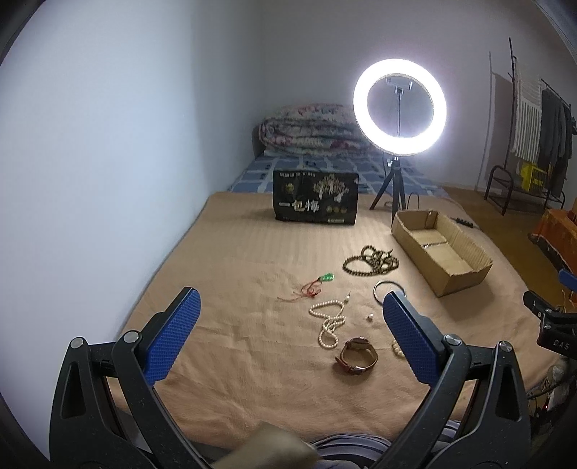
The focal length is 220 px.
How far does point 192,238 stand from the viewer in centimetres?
57.8

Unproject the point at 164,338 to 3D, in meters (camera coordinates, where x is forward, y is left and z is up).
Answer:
(0.071, 0.050, -0.044)

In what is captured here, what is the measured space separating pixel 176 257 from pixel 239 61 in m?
1.008

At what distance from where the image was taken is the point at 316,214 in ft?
2.040

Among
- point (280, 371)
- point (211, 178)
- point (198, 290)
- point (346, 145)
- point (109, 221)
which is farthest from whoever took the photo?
point (346, 145)

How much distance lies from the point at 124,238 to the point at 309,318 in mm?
399

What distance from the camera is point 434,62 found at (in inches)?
46.63

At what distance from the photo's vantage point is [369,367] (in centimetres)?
26.7

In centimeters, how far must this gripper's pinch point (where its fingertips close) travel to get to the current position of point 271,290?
30.6

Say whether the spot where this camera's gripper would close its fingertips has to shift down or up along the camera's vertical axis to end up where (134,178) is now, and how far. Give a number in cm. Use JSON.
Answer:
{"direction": "up", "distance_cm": 14.2}

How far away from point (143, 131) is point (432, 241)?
2.561ft

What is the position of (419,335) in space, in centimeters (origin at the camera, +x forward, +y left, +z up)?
(7.0, -5.2, -4.3)

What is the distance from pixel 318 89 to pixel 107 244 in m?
1.693

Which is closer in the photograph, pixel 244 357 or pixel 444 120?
pixel 244 357

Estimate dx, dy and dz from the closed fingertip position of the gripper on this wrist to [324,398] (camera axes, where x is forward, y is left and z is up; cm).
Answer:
(10.9, -5.0, -20.3)

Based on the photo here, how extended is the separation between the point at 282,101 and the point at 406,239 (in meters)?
1.520

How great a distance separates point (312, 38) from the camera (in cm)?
122.6

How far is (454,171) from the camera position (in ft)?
5.561

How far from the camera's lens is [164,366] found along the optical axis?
67 millimetres

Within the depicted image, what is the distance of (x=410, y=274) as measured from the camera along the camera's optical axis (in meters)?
0.433

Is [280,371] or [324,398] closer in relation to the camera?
[324,398]

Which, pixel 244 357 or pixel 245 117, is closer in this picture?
pixel 244 357

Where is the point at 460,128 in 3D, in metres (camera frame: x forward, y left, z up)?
(1.463, -1.606, 0.927)

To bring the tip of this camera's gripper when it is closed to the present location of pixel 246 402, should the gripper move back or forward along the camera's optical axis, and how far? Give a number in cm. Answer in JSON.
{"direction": "forward", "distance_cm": 10.6}

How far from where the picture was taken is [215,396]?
24.0 cm

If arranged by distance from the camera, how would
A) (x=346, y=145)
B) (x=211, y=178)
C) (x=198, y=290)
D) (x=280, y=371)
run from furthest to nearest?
(x=346, y=145), (x=211, y=178), (x=198, y=290), (x=280, y=371)

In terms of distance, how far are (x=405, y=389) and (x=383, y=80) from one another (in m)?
0.661
